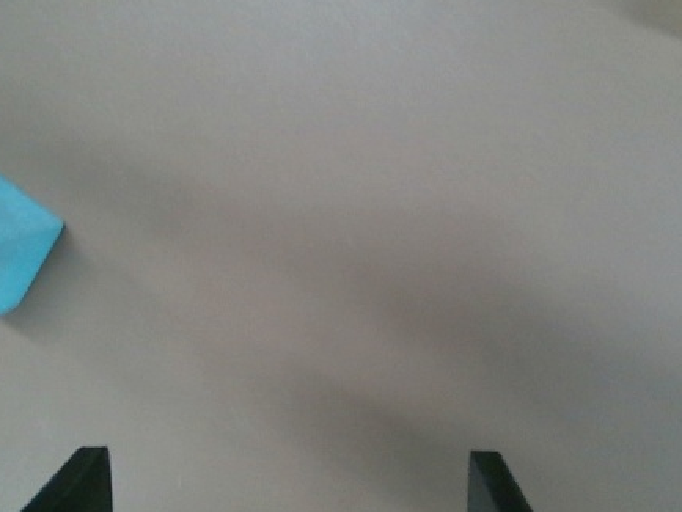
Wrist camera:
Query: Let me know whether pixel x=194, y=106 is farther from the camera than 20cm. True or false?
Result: True
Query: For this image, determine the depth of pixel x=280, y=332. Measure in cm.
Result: About 33.0cm
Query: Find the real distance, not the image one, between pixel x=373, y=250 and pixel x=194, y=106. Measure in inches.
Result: About 4.6in
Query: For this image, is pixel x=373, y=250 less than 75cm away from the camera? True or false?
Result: True
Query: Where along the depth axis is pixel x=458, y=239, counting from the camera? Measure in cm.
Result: About 30.6cm
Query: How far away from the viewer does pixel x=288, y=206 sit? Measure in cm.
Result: About 31.2cm
